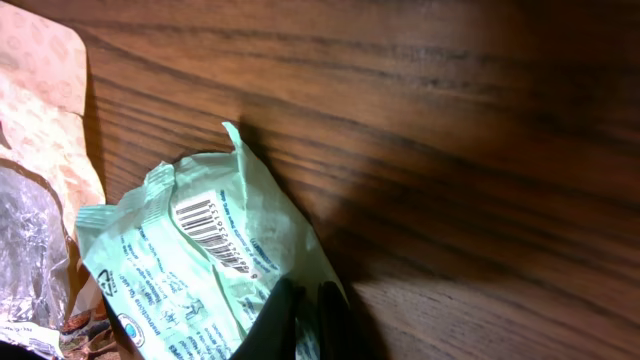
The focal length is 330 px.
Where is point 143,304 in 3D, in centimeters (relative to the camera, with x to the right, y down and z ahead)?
(-5.3, 3.8, 9.8)

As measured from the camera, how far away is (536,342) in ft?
0.268

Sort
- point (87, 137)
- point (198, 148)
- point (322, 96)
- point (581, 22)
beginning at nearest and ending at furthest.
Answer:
point (581, 22) < point (322, 96) < point (198, 148) < point (87, 137)

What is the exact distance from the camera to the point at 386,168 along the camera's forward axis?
78 millimetres

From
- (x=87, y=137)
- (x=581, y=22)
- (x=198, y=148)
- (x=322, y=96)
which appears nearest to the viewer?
(x=581, y=22)

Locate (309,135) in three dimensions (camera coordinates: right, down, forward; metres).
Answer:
(-0.002, -0.011, 0.084)

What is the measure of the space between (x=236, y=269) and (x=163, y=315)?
3.0cm

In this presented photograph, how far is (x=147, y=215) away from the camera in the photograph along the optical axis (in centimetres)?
9.3

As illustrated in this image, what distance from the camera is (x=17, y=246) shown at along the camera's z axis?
16.4 cm

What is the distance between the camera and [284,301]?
78mm

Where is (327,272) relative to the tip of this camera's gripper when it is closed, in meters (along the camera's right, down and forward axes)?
(0.003, -0.007, 0.001)

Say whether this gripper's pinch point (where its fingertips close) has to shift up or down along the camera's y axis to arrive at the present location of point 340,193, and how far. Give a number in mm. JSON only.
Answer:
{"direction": "up", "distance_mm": 31}

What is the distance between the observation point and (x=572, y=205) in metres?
0.064

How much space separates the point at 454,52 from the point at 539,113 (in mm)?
19

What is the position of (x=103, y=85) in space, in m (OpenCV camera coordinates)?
(-0.074, -0.032, 0.111)

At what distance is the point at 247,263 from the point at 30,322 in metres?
0.177

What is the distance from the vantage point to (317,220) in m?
0.095

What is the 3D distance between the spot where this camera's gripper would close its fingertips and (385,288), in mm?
20

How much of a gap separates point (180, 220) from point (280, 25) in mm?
57

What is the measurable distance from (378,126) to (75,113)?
110 mm

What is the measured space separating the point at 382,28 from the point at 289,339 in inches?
2.68

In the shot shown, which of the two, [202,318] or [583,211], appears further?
[202,318]

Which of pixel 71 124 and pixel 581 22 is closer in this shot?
pixel 581 22

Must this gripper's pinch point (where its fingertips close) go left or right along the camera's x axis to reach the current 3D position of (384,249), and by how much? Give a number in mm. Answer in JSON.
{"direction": "right", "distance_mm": 19}

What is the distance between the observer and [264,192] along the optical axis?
0.088 meters

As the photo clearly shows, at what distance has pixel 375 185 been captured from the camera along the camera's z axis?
0.082 metres

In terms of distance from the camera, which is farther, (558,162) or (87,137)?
(87,137)
